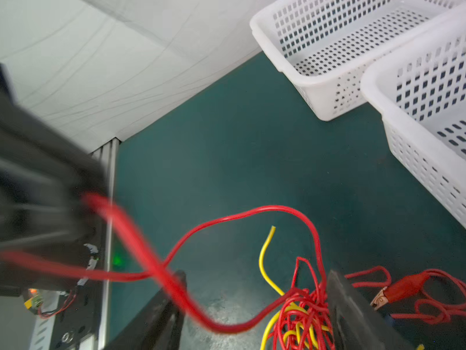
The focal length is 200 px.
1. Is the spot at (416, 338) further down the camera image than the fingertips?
Yes.
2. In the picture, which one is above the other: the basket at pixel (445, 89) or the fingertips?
The basket at pixel (445, 89) appears above the fingertips in the picture.
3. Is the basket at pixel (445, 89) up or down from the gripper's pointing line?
Shift up.
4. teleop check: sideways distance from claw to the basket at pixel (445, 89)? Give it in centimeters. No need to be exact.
Probably 23 cm to the right.
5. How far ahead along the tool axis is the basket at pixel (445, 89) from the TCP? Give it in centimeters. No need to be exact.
Approximately 18 cm.
